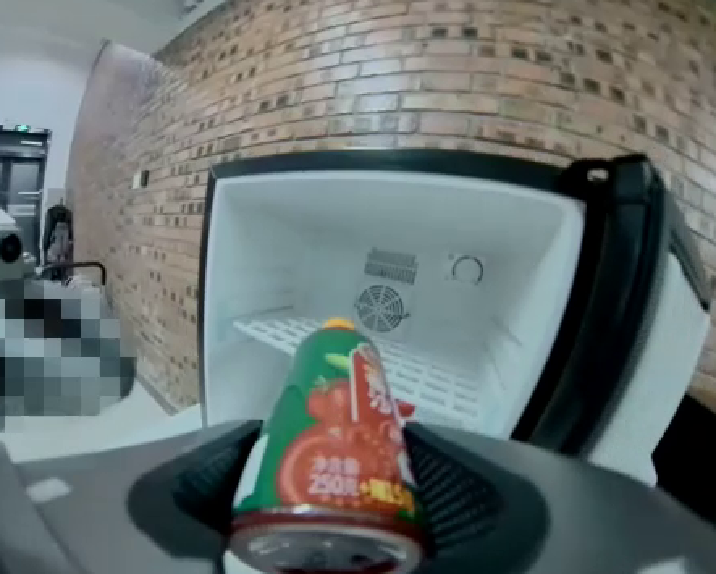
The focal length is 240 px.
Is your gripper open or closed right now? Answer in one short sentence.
It is closed around an object.
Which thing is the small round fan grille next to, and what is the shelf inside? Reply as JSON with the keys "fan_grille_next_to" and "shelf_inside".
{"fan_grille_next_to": "rectangular slotted vent", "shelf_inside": "fridge"}
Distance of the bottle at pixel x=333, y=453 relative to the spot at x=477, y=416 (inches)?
8.3
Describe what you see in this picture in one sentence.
A gripper holds a green and red container with tomatoes on its label in front of an open, empty white fridge with a wire-like shelf, against a brick wall.
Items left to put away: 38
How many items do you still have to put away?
38 items
